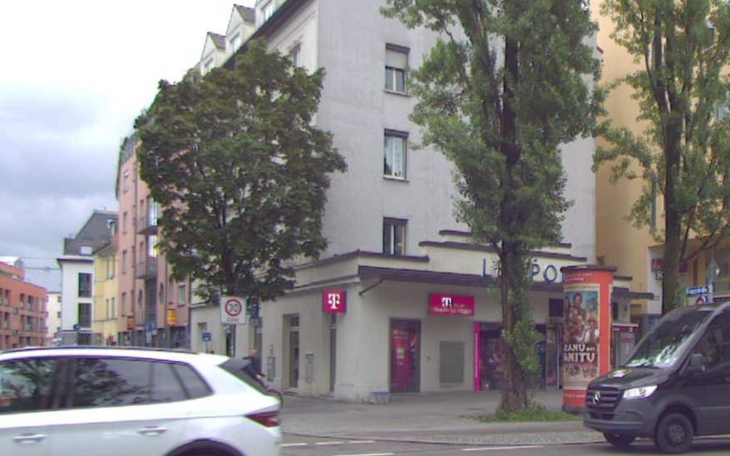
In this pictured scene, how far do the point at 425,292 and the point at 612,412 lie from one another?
1537cm

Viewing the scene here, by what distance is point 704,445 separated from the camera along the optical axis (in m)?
13.2

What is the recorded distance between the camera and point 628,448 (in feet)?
42.6

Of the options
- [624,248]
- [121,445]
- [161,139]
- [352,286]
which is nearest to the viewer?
[121,445]

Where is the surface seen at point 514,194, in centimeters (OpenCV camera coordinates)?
(376, -81, 2065)

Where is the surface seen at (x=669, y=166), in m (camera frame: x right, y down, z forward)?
(8.69, -1.74, 23.14)

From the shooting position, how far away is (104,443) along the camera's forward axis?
661 centimetres

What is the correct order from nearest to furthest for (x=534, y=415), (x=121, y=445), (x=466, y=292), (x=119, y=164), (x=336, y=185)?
(x=121, y=445) < (x=534, y=415) < (x=466, y=292) < (x=336, y=185) < (x=119, y=164)

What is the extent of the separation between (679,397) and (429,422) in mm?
6339

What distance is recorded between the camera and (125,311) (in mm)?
59985

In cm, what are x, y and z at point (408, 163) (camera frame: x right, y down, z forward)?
(180, -244, 3333)

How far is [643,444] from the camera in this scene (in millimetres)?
13595

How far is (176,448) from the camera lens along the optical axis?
677 cm

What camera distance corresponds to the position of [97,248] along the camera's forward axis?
2895 inches

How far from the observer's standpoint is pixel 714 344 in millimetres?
14008

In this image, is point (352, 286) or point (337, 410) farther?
point (352, 286)

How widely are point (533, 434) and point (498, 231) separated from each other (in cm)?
613

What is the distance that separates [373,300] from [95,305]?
50.8m

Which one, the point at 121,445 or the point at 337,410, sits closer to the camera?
the point at 121,445

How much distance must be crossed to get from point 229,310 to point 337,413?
19121 mm

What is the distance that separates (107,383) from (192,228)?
791 inches

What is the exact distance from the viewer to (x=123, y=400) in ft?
22.6

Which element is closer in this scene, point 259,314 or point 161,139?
point 161,139
